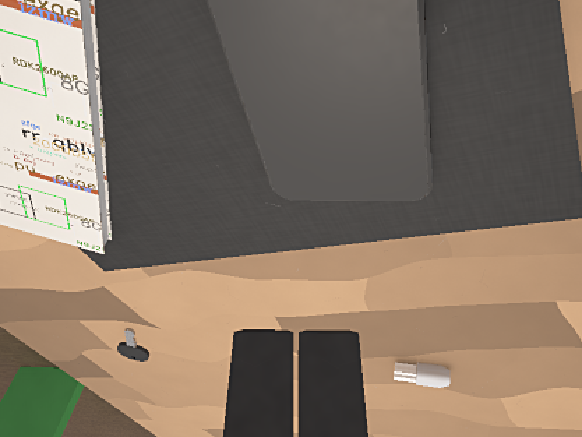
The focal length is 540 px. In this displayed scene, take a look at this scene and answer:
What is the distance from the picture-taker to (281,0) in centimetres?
18.0

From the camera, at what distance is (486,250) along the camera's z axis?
0.28 metres

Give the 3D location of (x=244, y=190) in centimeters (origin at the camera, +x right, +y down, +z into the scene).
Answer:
(-2.3, -1.5, 27.6)

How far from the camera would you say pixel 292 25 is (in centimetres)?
18.7

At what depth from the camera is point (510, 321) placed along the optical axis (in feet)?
1.07

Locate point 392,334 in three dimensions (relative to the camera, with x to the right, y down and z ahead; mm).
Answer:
(68, 76, 365)

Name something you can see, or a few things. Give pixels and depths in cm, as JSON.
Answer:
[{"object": "plug", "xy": [423, 374], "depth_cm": 38.0}, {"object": "key", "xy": [131, 348], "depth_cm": 46.6}, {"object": "phone", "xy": [317, 6], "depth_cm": 17.9}]

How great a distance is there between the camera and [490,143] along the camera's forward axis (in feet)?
0.72

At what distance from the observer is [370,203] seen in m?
0.27

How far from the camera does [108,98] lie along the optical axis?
9.62 inches

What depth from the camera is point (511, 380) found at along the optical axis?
38.2cm
